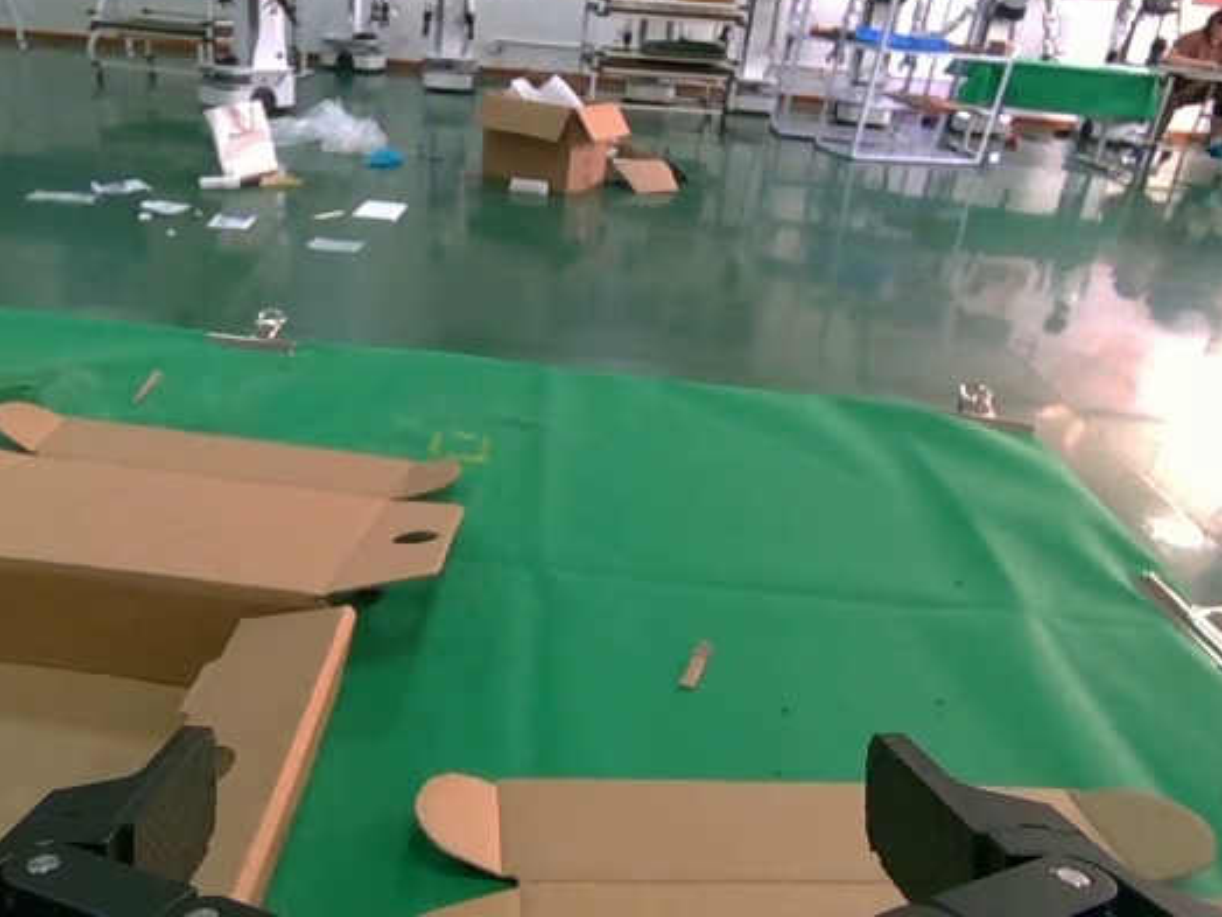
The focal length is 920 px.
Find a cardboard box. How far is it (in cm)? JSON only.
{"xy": [537, 141], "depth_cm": 407.5}
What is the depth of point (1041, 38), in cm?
505.2
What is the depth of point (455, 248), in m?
3.410
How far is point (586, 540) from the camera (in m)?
0.534
